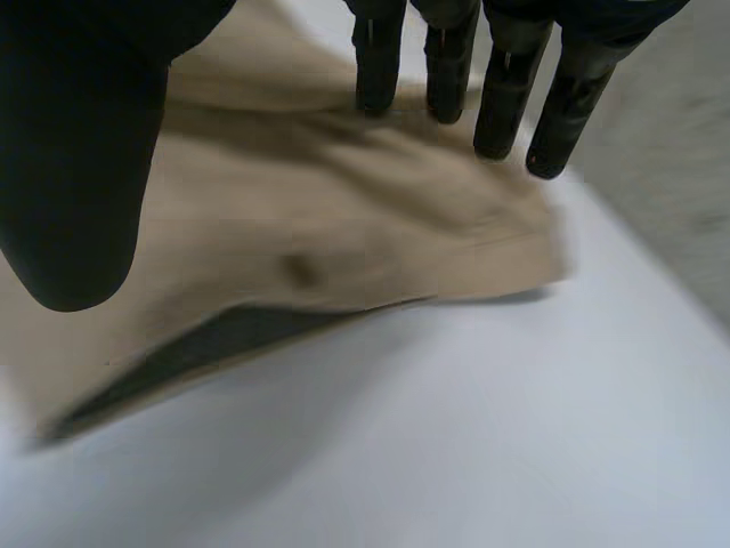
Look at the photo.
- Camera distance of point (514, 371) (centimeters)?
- 29.3 centimetres.
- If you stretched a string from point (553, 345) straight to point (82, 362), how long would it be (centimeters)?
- 29.9 centimetres.
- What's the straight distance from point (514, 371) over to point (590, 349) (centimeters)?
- 10.3 centimetres.
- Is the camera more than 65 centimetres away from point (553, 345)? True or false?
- False.
